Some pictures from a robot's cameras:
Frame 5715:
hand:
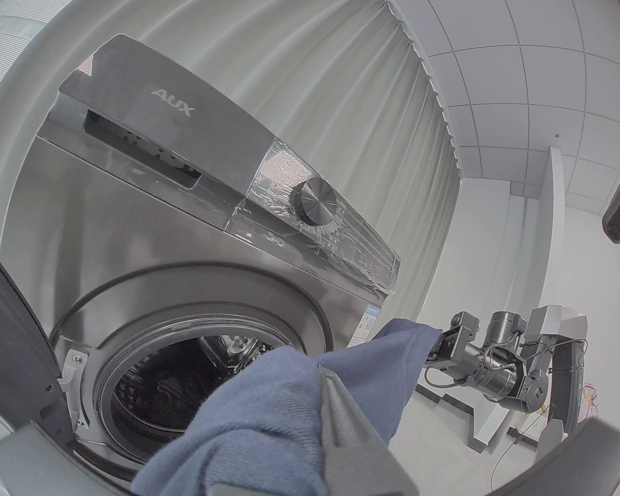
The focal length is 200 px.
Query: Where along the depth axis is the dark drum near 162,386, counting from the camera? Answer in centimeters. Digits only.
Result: 29.8
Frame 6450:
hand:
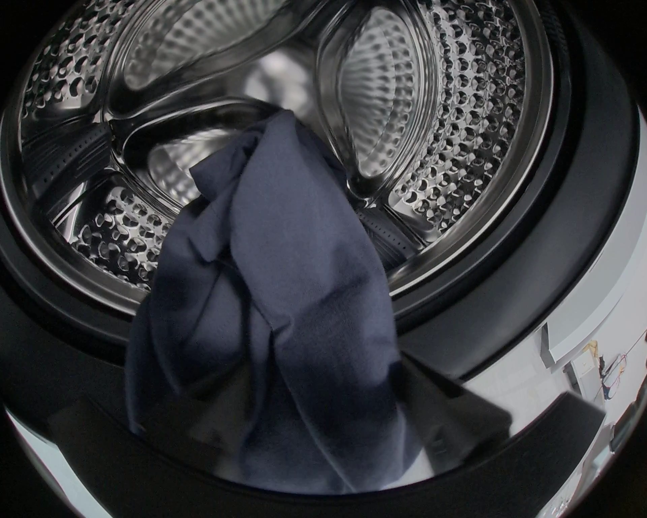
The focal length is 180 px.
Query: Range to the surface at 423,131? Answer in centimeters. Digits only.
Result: 23.7
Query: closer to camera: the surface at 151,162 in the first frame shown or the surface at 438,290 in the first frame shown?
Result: surface at 151,162 in the first frame shown
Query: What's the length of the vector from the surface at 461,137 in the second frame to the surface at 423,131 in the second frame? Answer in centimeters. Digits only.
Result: 7.1
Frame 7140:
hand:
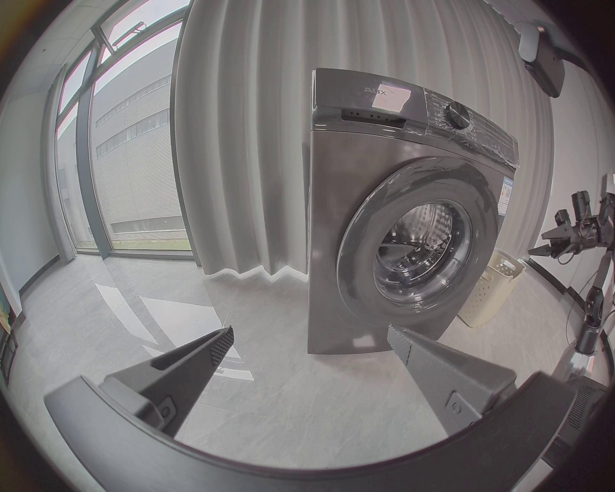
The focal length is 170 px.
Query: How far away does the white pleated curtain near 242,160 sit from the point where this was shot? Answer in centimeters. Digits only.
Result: 75.4
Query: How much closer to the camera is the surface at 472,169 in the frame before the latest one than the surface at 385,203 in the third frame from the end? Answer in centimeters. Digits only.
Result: 107.1
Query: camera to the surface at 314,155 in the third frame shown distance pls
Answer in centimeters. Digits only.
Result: 27.1
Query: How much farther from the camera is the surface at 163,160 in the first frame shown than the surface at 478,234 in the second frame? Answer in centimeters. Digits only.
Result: 4.1
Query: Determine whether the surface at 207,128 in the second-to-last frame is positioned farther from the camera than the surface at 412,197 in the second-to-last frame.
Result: no
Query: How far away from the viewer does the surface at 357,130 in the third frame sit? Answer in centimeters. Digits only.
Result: 24.3
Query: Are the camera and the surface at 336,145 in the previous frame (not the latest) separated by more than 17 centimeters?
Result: yes
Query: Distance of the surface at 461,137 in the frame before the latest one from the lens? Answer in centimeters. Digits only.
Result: 18.8
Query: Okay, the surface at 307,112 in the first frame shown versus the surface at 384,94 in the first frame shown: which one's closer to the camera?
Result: surface at 307,112 in the first frame shown
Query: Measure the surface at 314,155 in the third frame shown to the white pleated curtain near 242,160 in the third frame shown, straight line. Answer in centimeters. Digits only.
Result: 64.7
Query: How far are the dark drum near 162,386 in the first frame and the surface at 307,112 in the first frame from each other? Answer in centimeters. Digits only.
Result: 103.7
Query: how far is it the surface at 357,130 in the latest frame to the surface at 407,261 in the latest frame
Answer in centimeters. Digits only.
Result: 39.6
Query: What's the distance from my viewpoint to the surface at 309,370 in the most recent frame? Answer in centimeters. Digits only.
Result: 52.1
